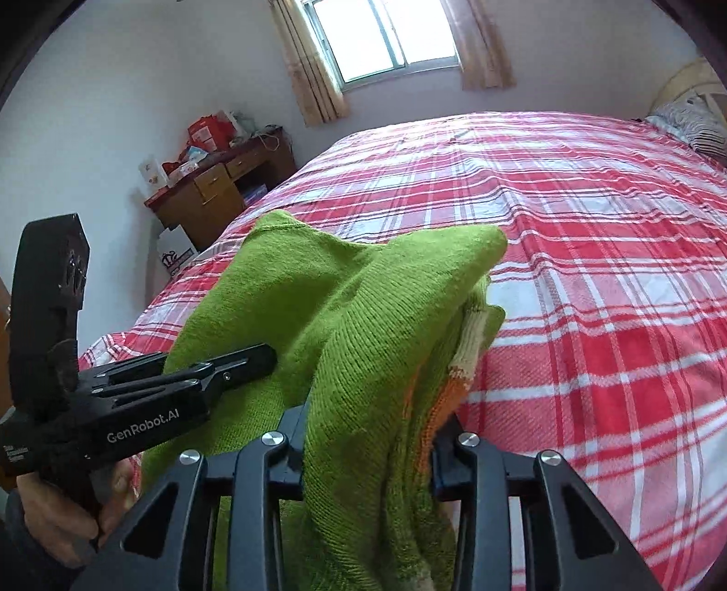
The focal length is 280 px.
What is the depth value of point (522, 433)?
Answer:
about 12.1cm
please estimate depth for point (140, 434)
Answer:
about 7.0cm
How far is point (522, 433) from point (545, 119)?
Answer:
about 113.1cm
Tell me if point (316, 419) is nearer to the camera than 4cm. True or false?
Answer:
false
